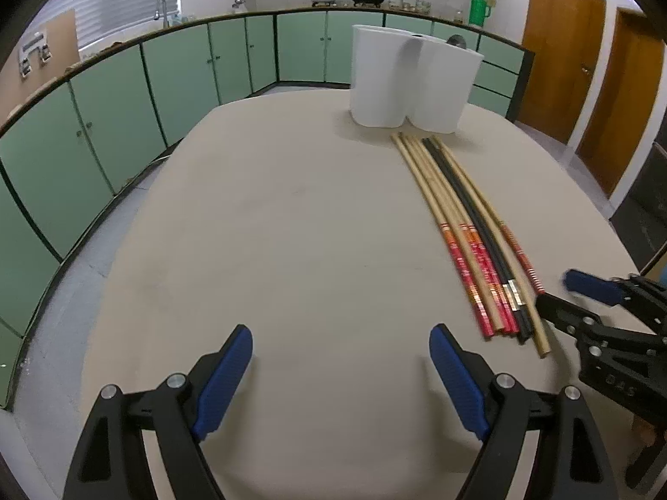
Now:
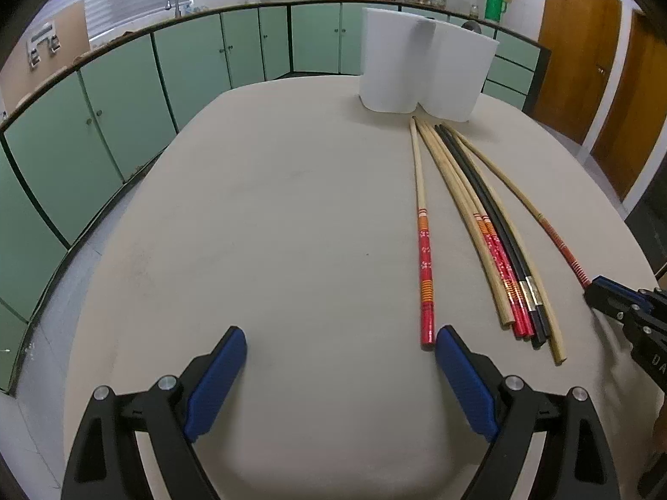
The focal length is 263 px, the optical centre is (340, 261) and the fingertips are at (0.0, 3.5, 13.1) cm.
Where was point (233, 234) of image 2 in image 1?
[240, 249]
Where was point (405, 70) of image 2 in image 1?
[394, 86]
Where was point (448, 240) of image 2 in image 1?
[438, 250]
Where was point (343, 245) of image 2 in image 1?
[343, 257]
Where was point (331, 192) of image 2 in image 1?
[329, 208]
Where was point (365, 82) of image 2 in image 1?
[355, 97]
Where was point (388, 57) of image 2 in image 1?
[378, 73]
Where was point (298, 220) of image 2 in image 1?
[300, 235]
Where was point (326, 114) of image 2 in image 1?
[320, 130]
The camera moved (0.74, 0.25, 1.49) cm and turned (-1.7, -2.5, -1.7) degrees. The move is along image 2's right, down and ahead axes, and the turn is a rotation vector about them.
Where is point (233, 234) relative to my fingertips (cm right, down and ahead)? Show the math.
Match in image 1: (240, 249)
Lens distortion: small
With the camera's turn undone = (240, 249) rotated by (1.7, 2.5, 1.7) degrees = (253, 239)
Parallax in x = 253 - 233 = 20 px
Pixels from centre = 253 - 340 = -87 px
Depth = (focal length × move right - pixels from centre × move ahead) / parallax = (263 × 0.74 - (-87) × 1.49) / 20 = (194.62 - (-129.63)) / 20 = 324.25 / 20 = 16.2 cm
Right of the camera ≈ -7.0 cm
Down from the camera ≈ -1.7 cm
From the fingertips = (right, down, depth) - fingertips = (-7.0, -1.7, 16.2) - (0.0, 3.5, 13.1) = (-7.0, -5.2, 3.1) cm
Would closing now pinch that exact spot? no
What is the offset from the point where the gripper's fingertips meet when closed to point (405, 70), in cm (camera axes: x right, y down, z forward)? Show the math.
Match in image 1: (394, 86)
Lens distortion: too large to triangulate
Estimated depth ≈ 21.6 cm
Right of the camera ≈ 6.8 cm
Down from the camera ≈ -20.0 cm
From the fingertips = (right, down, depth) - fingertips = (6.8, -20.0, 21.6) - (0.0, 3.5, 13.1) = (6.8, -23.5, 8.5) cm
Would closing now pinch that exact spot? no
